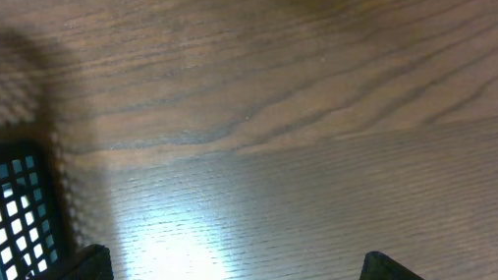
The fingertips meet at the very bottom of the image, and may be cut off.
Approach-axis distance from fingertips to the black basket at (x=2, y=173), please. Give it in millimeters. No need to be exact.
101
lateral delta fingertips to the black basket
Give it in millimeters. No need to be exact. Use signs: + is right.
-144
